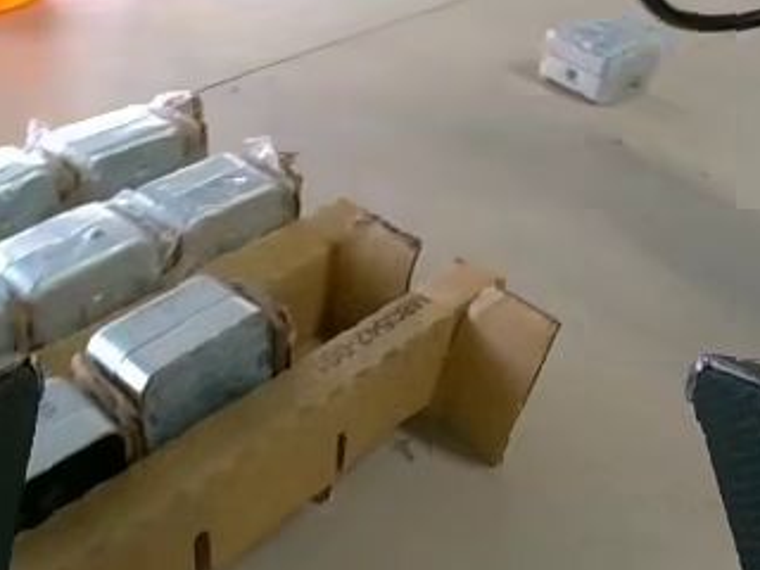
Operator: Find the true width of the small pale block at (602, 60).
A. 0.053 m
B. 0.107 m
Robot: A.
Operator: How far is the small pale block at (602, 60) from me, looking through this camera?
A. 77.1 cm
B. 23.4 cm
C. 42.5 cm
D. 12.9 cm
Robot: C.
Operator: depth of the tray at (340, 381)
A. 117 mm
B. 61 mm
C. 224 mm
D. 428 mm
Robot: C.
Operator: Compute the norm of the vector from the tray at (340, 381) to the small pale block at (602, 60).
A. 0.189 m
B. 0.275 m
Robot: B.
